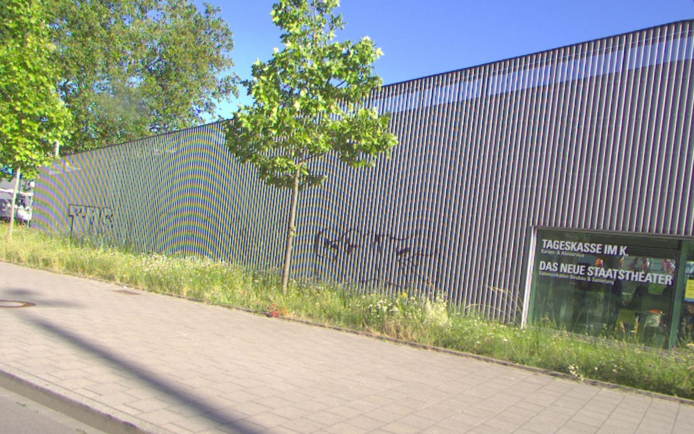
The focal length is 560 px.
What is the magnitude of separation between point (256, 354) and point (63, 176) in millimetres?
28226

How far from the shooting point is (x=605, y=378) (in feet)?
25.5

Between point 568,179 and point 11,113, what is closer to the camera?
point 568,179

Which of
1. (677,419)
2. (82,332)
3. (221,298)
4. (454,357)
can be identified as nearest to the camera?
(677,419)

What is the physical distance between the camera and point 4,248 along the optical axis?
1708cm

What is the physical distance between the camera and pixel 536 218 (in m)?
14.9

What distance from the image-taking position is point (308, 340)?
27.9 ft

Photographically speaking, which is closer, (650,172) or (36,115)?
(650,172)

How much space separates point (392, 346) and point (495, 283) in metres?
7.47

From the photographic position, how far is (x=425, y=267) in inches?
661

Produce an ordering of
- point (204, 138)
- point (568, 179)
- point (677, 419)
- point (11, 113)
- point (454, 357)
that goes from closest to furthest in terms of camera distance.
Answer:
point (677, 419)
point (454, 357)
point (568, 179)
point (11, 113)
point (204, 138)

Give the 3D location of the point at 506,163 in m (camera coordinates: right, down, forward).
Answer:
(4.41, -1.40, 15.61)

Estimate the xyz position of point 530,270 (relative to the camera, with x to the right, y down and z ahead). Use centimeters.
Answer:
(486, 136, 1474)

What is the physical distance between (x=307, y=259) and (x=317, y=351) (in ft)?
39.7

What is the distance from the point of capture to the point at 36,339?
684cm

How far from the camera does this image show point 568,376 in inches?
295

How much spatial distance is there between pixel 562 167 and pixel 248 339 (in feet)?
32.8

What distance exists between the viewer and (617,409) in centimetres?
617

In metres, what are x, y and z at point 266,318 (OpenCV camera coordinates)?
(-1.49, 1.81, 10.38)

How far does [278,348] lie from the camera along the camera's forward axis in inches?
303

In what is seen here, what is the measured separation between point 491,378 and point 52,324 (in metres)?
6.07

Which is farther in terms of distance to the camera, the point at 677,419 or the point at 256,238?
the point at 256,238

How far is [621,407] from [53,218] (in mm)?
31884
